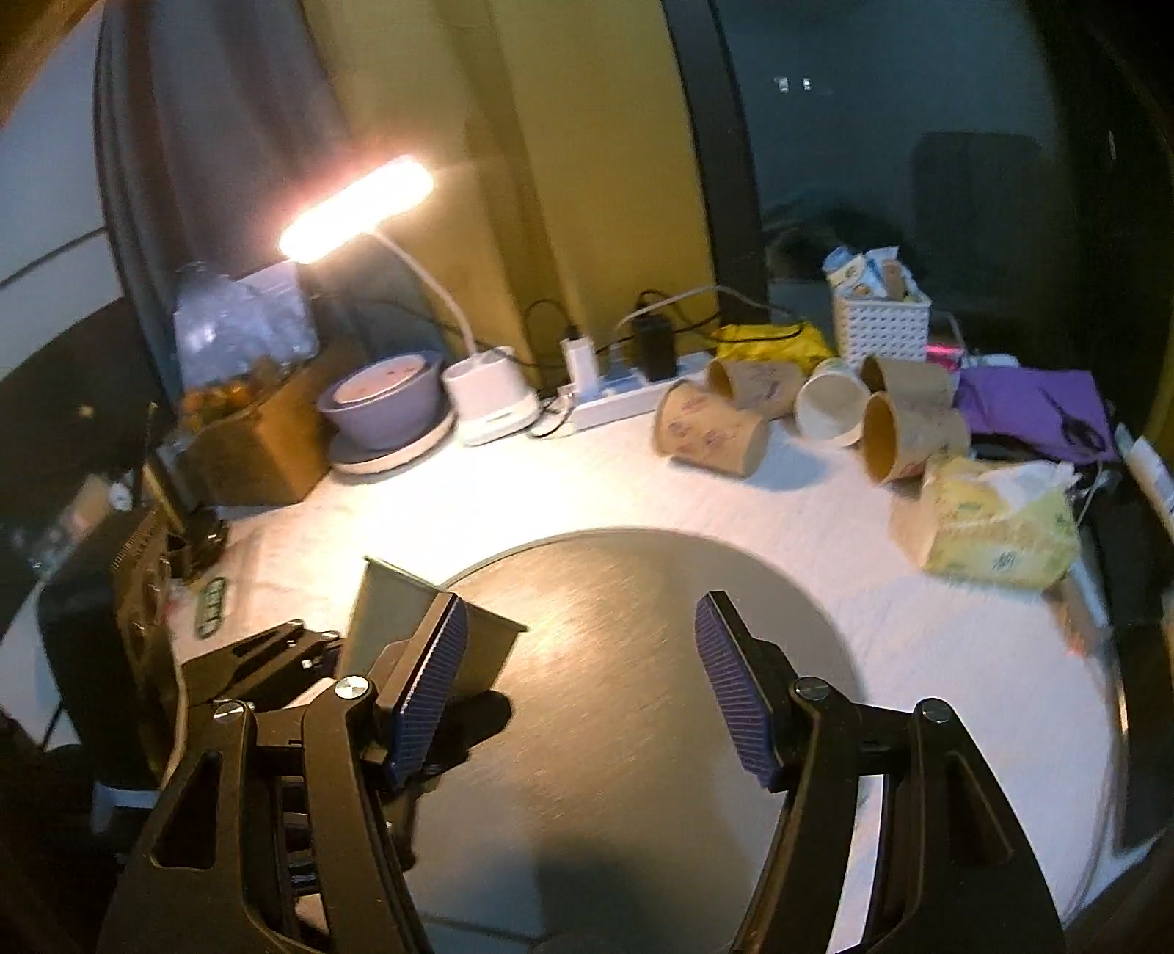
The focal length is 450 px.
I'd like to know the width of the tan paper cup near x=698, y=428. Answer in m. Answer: Roughly 0.059 m.
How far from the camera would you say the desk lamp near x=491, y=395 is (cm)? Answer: That's 52.3 cm.
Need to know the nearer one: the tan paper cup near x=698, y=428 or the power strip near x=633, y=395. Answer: Pretty sure it's the tan paper cup.
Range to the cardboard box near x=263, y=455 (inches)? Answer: The cardboard box near x=263, y=455 sits about 16.9 in away.
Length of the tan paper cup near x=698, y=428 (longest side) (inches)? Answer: I'd guess 3.8 in.
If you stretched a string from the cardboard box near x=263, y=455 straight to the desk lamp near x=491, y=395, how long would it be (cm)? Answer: approx 28.8 cm
